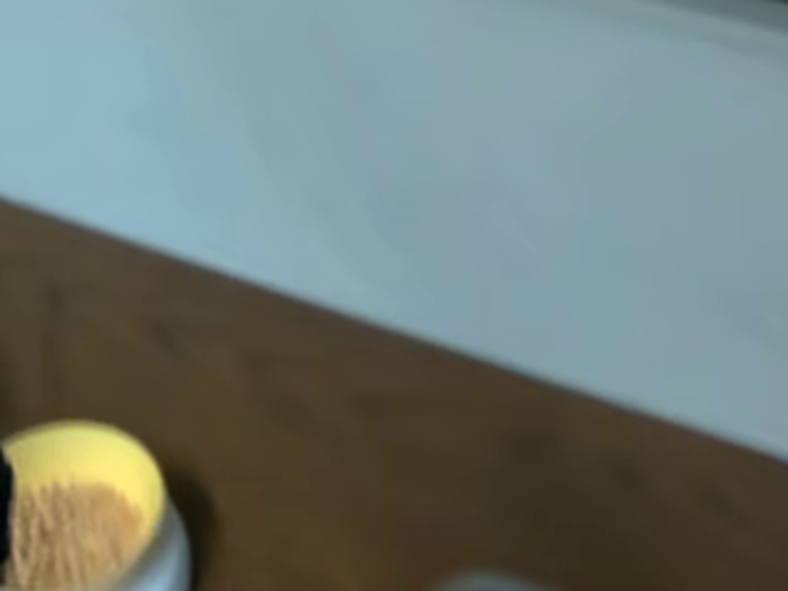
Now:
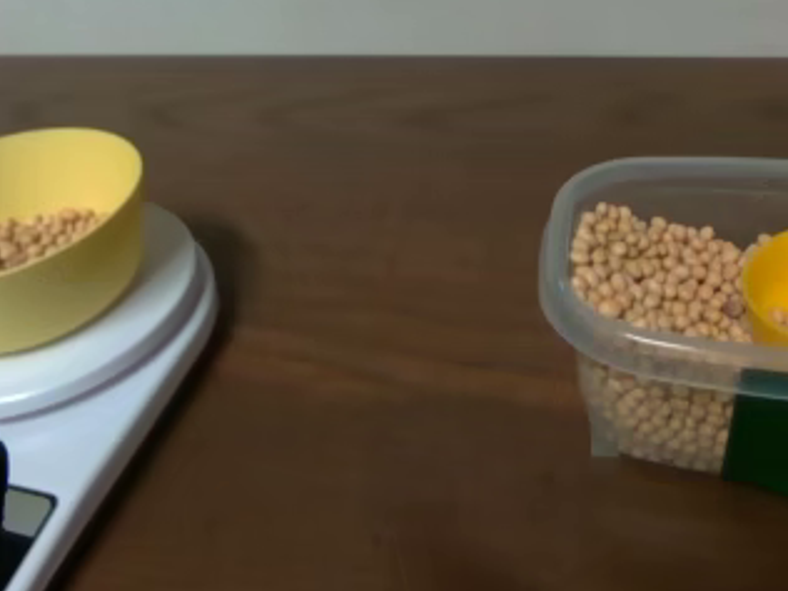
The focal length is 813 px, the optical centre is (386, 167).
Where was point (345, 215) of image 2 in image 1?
[290, 502]
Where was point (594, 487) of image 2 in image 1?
out of view
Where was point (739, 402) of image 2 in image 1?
out of view
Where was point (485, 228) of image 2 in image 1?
[385, 546]
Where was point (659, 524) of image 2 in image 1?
out of view
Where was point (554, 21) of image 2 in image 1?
[484, 334]
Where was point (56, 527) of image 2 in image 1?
out of view
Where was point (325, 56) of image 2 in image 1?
[303, 301]
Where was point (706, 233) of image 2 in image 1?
out of view
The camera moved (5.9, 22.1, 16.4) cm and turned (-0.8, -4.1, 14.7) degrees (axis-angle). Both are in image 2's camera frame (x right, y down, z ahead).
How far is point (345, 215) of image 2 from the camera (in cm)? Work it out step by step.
In image 1: (290, 502)
Lens distortion: small
With the camera's turn undone = (290, 502) rotated by (0.8, 4.1, -14.7) degrees = (434, 494)
Disparity in y = 494 - 215 = 279 px
Pixels from centre = 494 - 167 = 327 px
Depth = (focal length * move down - pixels from centre * move ahead) / disparity = (813 * 22.1 - 327 * 16.4) / 279 = (17967.3 - 5362.8) / 279 = 12604.5 / 279 = 45.2 cm
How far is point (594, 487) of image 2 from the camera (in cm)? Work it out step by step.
In image 1: out of view, so can't triangulate
Depth ~ 28.4 cm
